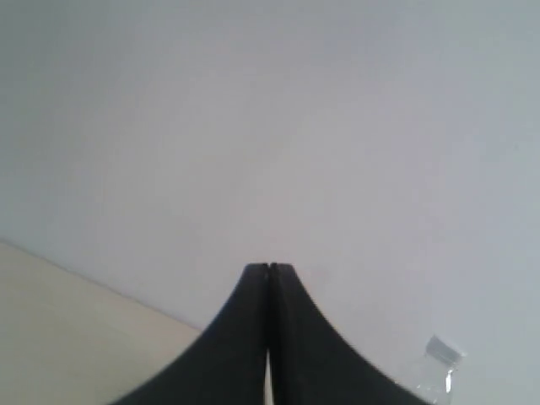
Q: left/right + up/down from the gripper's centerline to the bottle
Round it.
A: right by 0.18 m and down by 0.30 m
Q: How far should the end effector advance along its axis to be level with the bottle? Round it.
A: about 0.27 m
